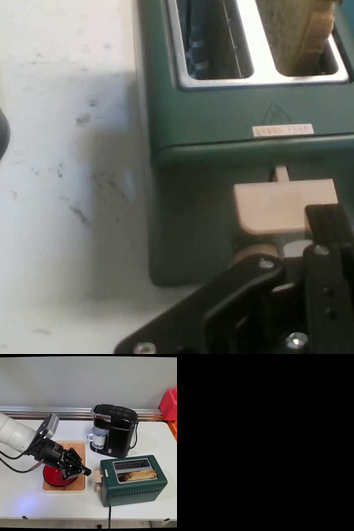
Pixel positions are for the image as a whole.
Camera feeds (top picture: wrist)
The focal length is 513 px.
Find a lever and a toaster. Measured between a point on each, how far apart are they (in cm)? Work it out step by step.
Lever: pixel (281, 204), depth ≈ 24.6 cm
Toaster: pixel (268, 141), depth ≈ 24.8 cm
Difference in the image plane ≈ 3.1 cm
Depth difference = 24.8 - 24.6 = 0.2 cm
Total distance = sqrt(difference in the image plane^2 + depth difference^2) = sqrt(3.1^2 + 0.2^2) = 3.1 cm
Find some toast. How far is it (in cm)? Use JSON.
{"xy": [298, 6], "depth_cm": 29.5}
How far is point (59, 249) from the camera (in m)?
0.37
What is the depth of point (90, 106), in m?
0.45
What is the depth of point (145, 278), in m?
0.36
